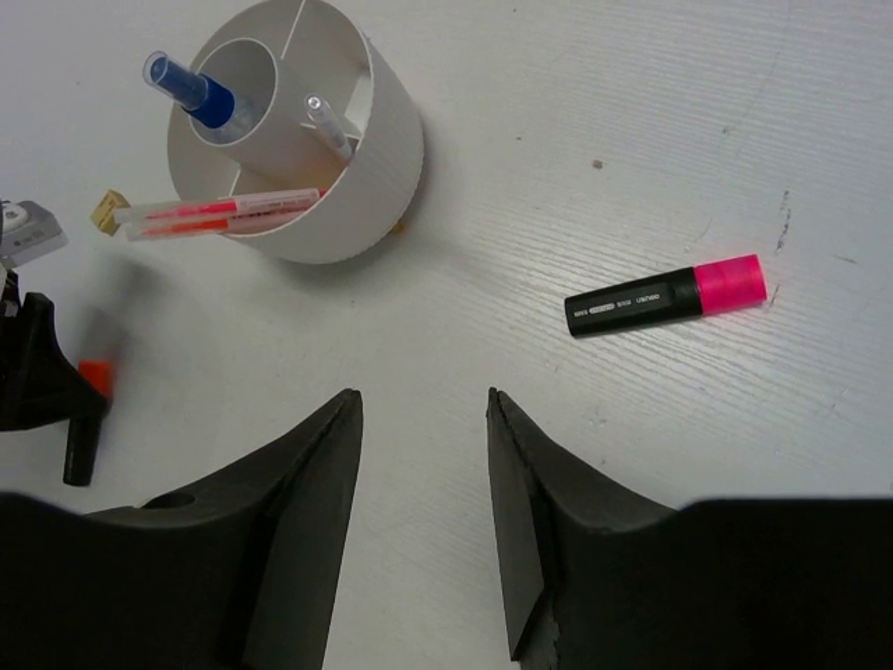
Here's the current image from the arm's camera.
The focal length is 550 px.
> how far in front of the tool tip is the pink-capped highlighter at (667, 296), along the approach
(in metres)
0.128 metres
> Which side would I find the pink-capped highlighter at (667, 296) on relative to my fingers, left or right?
right
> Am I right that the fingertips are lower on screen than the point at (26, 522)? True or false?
false
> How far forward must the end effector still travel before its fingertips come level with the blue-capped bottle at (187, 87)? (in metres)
0.182 metres
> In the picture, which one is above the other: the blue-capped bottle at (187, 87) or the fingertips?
the blue-capped bottle at (187, 87)
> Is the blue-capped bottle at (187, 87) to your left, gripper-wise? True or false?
true
